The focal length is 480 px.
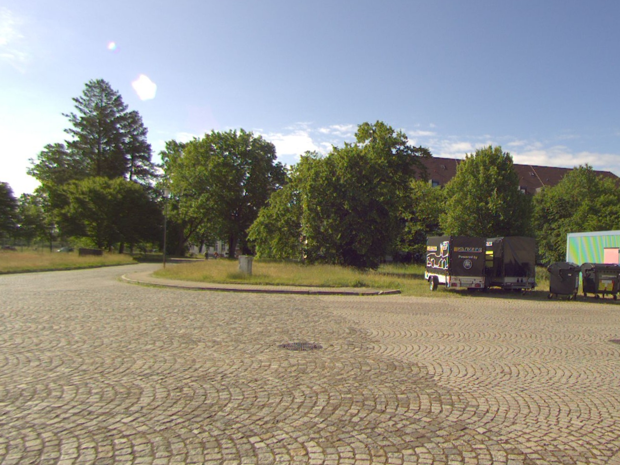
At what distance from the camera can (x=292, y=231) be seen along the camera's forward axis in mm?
39866

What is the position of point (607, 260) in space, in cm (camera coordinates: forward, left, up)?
(1858, -1248, -108)

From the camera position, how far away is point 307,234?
40756 mm

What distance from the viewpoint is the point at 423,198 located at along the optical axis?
61.4 metres

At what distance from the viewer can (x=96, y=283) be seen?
2016 cm

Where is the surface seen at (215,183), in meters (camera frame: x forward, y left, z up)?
(61.43, 11.48, 5.80)

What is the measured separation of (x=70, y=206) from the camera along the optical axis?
66.4 m

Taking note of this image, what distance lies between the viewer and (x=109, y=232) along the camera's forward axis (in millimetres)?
69428

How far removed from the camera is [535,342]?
810 centimetres

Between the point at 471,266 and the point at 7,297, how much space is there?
1550 centimetres

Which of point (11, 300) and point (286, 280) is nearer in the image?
point (11, 300)

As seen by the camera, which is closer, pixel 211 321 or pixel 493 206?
pixel 211 321

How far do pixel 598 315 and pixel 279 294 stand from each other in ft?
33.2

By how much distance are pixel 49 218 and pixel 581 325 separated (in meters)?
69.9

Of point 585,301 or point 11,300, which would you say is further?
point 585,301

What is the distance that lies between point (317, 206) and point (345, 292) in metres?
18.4

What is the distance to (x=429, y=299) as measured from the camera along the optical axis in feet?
50.0

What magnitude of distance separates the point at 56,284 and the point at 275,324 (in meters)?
12.6

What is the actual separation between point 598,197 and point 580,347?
202ft

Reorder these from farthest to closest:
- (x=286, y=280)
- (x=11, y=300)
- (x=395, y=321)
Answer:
(x=286, y=280)
(x=11, y=300)
(x=395, y=321)

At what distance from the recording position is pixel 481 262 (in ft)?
61.5

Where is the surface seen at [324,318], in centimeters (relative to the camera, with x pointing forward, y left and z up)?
(1036, -33, -181)

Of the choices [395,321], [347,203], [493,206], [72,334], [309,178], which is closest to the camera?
[72,334]
